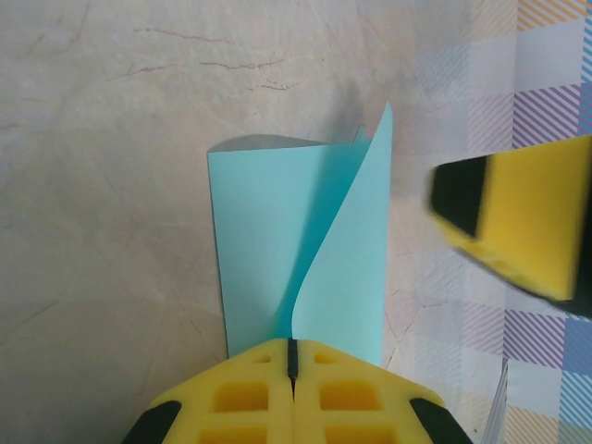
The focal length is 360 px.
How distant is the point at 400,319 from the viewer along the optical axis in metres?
0.179

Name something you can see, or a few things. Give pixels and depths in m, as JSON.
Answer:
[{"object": "paper plane", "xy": [268, 231], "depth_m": 0.093}]

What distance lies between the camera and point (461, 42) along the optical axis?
24.8cm

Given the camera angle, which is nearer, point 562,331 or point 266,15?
point 266,15

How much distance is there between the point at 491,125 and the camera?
1.191 feet

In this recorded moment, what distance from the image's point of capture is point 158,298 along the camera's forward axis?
0.071 m

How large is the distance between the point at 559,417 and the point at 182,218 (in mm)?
755

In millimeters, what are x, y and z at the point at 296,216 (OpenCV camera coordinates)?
(2, -2, 101)

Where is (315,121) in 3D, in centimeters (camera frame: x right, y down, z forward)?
(0.8, -3.1, 11.1)

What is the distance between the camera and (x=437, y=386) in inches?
9.61

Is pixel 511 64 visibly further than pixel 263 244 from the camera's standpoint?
Yes

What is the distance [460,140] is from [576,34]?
0.430 metres

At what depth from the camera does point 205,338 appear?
0.080 metres

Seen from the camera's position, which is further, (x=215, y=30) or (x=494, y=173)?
(x=494, y=173)

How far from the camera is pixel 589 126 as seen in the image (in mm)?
514

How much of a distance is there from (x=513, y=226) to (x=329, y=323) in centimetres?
6.8

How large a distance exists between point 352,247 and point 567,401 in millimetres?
678

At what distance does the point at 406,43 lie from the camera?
0.167m
